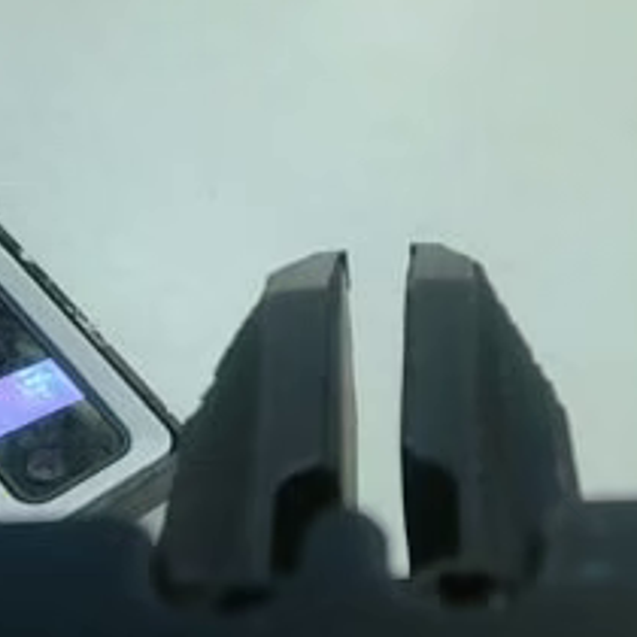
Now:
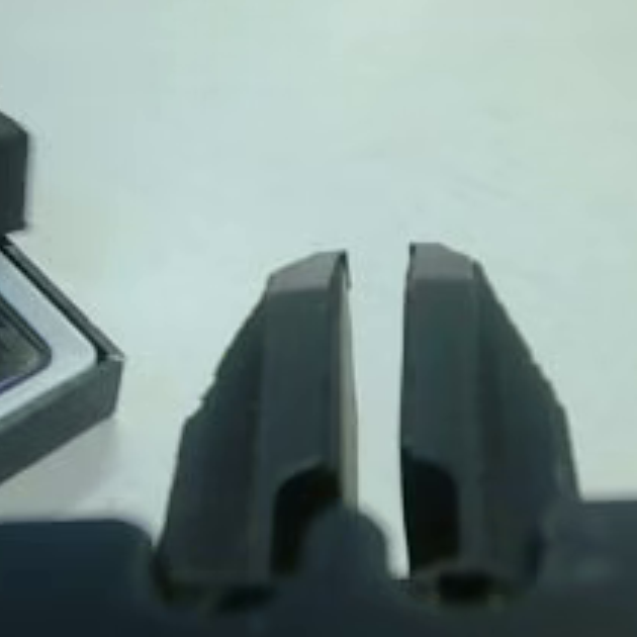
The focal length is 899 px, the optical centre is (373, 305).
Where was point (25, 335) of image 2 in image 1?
[107, 419]
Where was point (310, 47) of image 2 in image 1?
[352, 118]
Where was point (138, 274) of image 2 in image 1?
[196, 349]
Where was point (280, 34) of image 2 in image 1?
[324, 105]
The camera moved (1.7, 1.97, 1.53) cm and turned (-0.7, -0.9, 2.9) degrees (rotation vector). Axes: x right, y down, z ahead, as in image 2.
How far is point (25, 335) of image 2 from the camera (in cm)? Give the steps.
Match in image 1: (107, 419)
Lens distortion: small
Without the rotation = (107, 419) rotated by (0.7, 0.9, -2.9) degrees = (128, 420)
Parallax in x = 128 - 25 = 103 px
Pixels from centre = 128 - 373 = -245 px
Depth = (focal length · move right - pixels from centre · move ahead) / parallax = (899 · 1.7 - (-245) · 1.53) / 103 = (1528.3 - (-374.85)) / 103 = 1903.15 / 103 = 18.5 cm
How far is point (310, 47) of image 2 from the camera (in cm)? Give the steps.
Match in image 1: (352, 118)
Lens distortion: small
Without the rotation = (352, 118) rotated by (0.7, 0.9, -2.9) degrees = (356, 108)
Parallax in y = 108 - 47 = 61 px
Pixels from centre = 108 - 305 = -197 px
Depth = (focal length · move down - pixels from centre · move ahead) / parallax = (899 · 1.97 - (-197) · 1.53) / 61 = (1771.03 - (-301.41)) / 61 = 2072.44 / 61 = 34.0 cm
